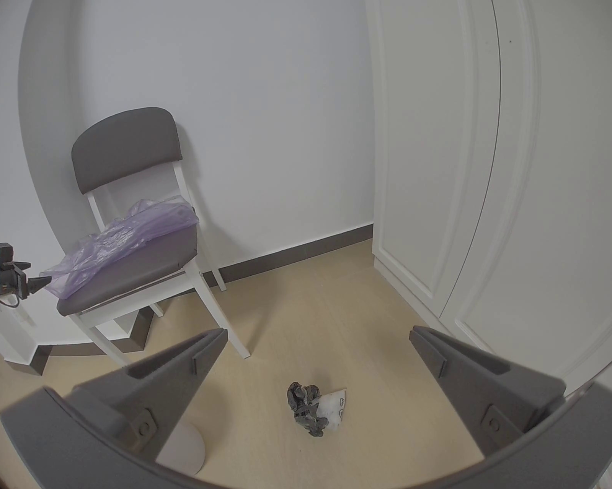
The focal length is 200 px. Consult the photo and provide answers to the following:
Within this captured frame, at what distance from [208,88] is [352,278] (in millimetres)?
922

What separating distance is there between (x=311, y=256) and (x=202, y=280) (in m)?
0.640

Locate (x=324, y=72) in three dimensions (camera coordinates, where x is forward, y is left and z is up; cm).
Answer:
(58.0, -6.3, 64.1)

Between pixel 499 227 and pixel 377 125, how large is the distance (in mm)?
455

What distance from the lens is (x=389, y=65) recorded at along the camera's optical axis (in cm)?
38.3

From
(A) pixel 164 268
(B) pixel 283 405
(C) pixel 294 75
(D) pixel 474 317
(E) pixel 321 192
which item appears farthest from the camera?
(E) pixel 321 192

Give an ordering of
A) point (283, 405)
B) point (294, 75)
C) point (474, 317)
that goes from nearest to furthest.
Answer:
point (474, 317) < point (283, 405) < point (294, 75)

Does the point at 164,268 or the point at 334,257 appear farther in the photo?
the point at 334,257

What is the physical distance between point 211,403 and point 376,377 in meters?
0.498

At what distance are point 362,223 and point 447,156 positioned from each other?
2.201 ft

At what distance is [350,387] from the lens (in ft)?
1.611

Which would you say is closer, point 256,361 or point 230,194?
point 256,361

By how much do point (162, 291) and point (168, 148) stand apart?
45.3 centimetres

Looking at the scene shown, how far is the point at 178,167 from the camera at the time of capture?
58.1cm

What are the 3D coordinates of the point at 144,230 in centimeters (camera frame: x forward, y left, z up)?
(37.2, 36.3, 2.6)

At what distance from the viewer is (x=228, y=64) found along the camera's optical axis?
488 mm

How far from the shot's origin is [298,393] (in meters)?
0.364

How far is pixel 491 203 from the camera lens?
281 millimetres

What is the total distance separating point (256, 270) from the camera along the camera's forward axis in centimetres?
94.3

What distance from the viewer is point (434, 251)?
474mm

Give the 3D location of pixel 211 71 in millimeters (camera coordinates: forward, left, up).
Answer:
(485, 328, 569)

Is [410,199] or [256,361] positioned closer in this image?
[410,199]

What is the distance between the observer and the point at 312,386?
0.401 metres
